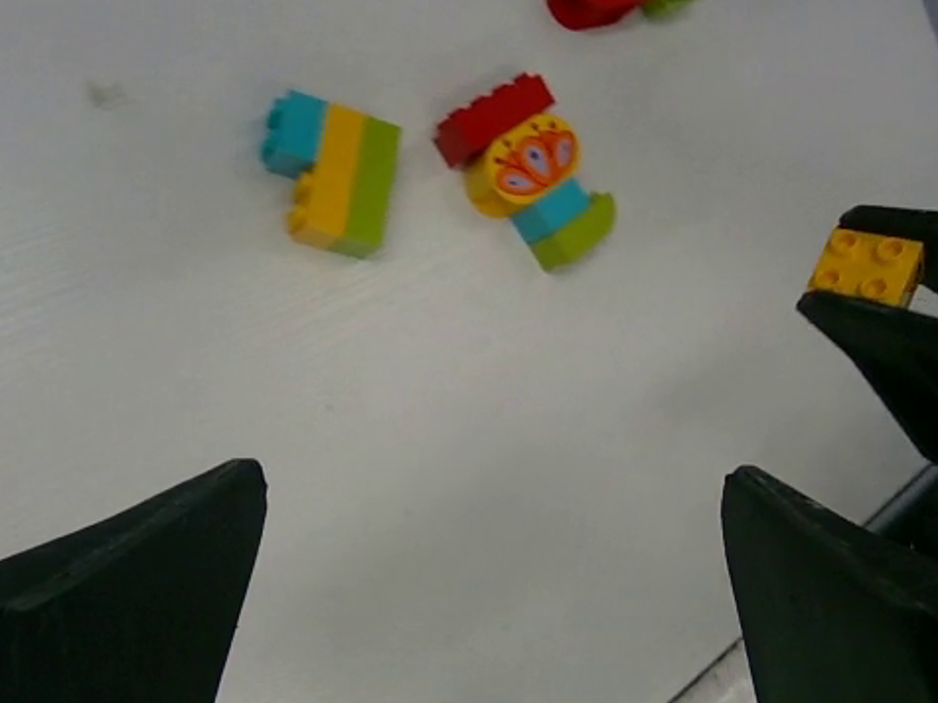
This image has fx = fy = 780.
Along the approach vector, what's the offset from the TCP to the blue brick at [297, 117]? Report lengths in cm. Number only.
24.6
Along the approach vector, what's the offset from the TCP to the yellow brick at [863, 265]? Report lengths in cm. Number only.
12.0
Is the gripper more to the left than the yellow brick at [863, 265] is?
Yes
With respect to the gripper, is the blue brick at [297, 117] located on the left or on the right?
left
